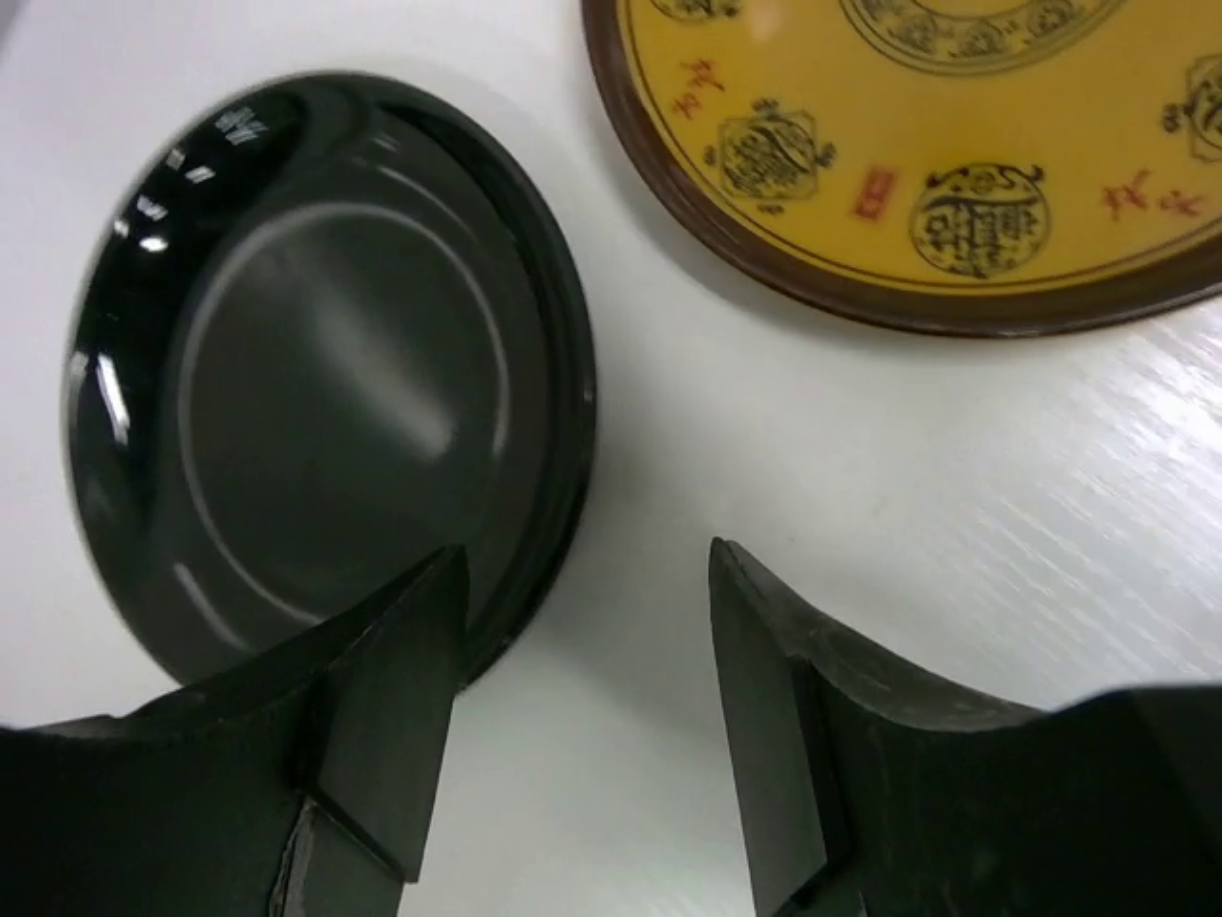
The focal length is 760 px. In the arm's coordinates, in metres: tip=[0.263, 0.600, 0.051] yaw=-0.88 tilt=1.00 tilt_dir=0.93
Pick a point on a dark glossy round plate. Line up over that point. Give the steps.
Dark glossy round plate: pixel (333, 362)
Spot straight below the gripper: (616, 558)
Error right in the image ≈ -0.071 m
Error up in the image ≈ 0.048 m
Image right, in the arm's axes = (cos(yaw), sin(yaw)) = (cos(-0.88), sin(-0.88)) = (0.637, -0.771)
Image up, in the arm's axes = (-sin(yaw), cos(yaw)) = (0.771, 0.637)
Move = error right × image right + error up × image up = -0.071 × (0.637, -0.771) + 0.048 × (0.771, 0.637) = (-0.008, 0.085) m
Target = tip + move = (0.263, 0.600) + (-0.008, 0.085) = (0.255, 0.685) m
Length of the move = √((-0.008)² + 0.085²) = 0.085 m
Already lined up (within 0.02 m)? 0.085 ≥ 0.02, so no
